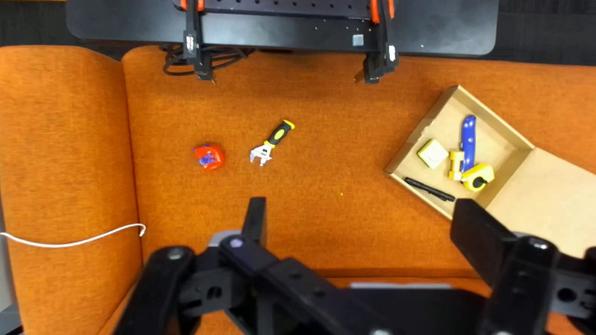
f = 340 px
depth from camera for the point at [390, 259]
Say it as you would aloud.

eighty-seven centimetres

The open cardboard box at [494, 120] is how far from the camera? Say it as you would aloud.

seventy-nine centimetres

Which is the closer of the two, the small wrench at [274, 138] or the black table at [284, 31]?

the black table

